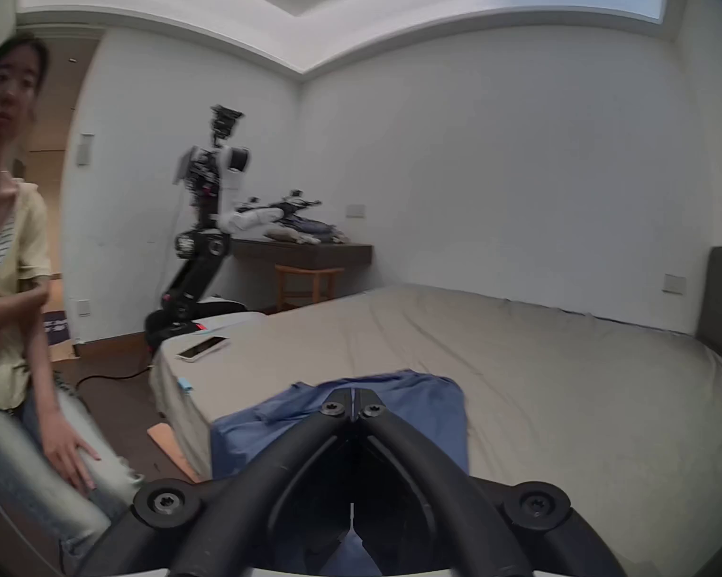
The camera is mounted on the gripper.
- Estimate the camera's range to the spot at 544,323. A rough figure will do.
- 1.0 m.
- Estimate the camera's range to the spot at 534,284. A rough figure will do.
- 1.3 m.
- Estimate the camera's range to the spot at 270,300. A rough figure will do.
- 2.4 m.
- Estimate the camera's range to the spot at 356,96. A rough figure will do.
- 1.8 m.
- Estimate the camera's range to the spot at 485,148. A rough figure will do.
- 1.4 m.
